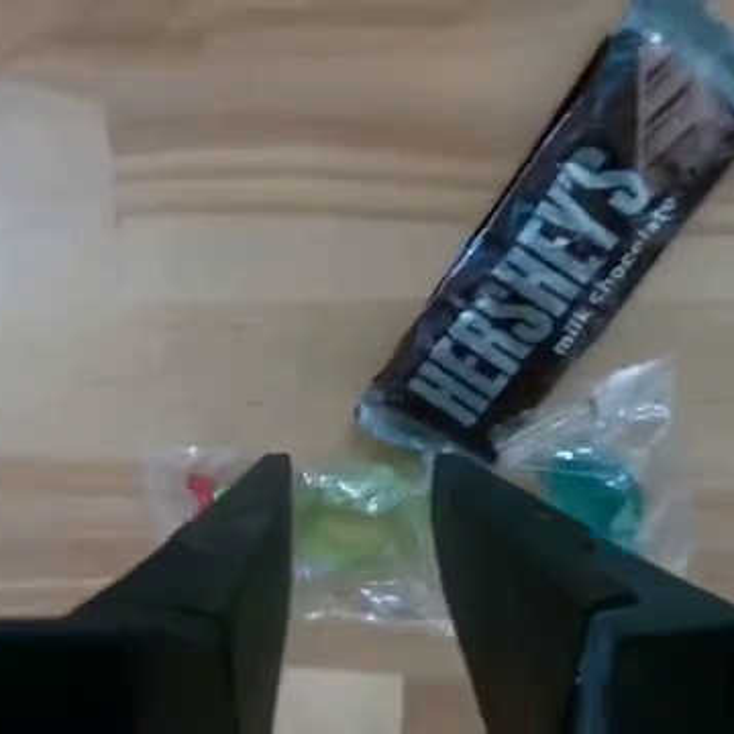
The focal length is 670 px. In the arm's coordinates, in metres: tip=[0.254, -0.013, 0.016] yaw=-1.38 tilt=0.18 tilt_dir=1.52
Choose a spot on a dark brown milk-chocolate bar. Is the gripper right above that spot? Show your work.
Dark brown milk-chocolate bar: pixel (665, 111)
Spot straight below the gripper: (385, 419)
Offset right in the picture: about 0.044 m
Offset up in the picture: about 0.058 m
Picture right, in the arm's axes = (cos(yaw), sin(yaw)) = (cos(-1.38), sin(-1.38)) = (0.190, -0.982)
Picture up, in the arm's axes = (-sin(yaw), cos(yaw)) = (0.982, 0.190)
Move = offset right * picture right + offset up * picture up = 0.044 * (0.190, -0.982) + 0.058 * (0.982, 0.190) = (0.065, -0.032) m
Goal = tip + move = (0.254, -0.013) + (0.065, -0.032) = (0.319, -0.045) m
Length of the move = sqrt(0.065^2 + (-0.032)^2) = 0.072 m
Lined up (within 0.02 m)? 0.072 >= 0.02, so no
